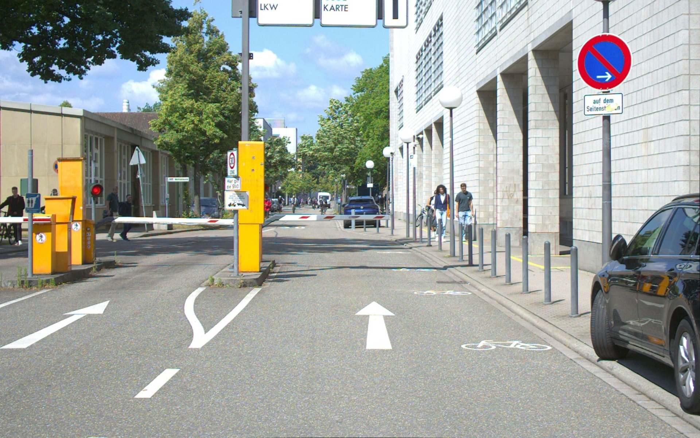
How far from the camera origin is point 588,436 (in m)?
7.96

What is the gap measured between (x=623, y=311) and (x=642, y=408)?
1.93 meters

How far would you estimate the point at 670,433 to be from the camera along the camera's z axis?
805 cm

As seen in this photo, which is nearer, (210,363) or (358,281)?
(210,363)

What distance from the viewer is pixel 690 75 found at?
16791 millimetres

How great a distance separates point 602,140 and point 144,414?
15312 mm

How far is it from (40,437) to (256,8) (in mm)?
15589

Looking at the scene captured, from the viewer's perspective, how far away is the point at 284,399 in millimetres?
9295

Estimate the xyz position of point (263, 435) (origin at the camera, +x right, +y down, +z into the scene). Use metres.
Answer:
(-0.53, 1.39, 7.91)

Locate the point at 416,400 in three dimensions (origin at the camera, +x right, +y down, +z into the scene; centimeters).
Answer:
(51, 136, 919)

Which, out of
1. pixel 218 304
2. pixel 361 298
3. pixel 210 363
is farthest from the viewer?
pixel 361 298

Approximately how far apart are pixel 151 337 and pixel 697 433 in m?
6.48

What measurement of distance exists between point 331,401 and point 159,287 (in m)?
10.7

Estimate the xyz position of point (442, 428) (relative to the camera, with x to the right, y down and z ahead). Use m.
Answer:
(0.62, 1.37, 8.07)

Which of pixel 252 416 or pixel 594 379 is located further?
pixel 594 379

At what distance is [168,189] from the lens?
73.0 m

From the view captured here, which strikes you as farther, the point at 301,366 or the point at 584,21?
the point at 584,21

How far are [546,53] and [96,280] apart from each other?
12.6 m

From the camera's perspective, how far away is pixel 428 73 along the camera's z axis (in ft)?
218

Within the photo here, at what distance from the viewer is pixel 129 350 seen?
39.1 feet

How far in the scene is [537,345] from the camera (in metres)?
12.7

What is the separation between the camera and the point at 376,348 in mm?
12218

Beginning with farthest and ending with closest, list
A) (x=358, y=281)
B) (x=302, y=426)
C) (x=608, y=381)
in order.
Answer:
1. (x=358, y=281)
2. (x=608, y=381)
3. (x=302, y=426)
